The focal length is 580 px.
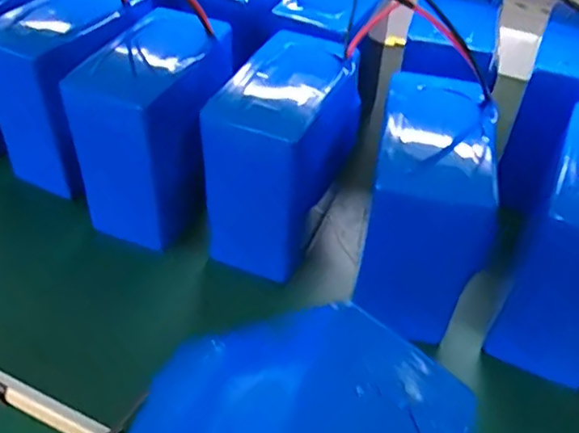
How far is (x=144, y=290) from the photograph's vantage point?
528mm

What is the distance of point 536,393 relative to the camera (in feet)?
1.40

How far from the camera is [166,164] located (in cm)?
44.3

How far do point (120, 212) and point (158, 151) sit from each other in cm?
8.3

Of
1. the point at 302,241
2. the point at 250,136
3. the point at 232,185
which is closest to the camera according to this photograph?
the point at 250,136

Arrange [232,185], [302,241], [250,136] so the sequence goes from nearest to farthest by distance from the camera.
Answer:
[250,136] < [232,185] < [302,241]

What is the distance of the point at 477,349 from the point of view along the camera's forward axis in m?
0.44

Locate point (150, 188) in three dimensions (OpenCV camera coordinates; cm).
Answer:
(-10.8, -2.2, 45.5)

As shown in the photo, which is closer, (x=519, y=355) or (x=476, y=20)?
(x=519, y=355)

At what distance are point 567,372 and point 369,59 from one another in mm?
381

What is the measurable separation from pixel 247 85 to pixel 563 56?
0.26m

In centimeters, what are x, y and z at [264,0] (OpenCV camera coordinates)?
(-2.2, -19.2, 51.8)

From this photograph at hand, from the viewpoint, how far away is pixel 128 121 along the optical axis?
409 mm

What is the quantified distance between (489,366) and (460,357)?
0.02 meters

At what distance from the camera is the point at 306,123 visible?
389 mm

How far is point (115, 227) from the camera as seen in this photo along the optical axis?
0.49 metres

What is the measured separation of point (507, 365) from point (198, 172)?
276mm

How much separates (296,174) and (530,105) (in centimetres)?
22.0

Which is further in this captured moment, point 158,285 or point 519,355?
point 158,285

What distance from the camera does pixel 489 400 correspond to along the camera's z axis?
17.25 inches

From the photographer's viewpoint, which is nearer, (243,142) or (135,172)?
(243,142)

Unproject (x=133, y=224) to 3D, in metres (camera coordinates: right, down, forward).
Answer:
(-0.129, 0.007, 0.485)

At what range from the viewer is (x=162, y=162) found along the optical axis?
0.44 m
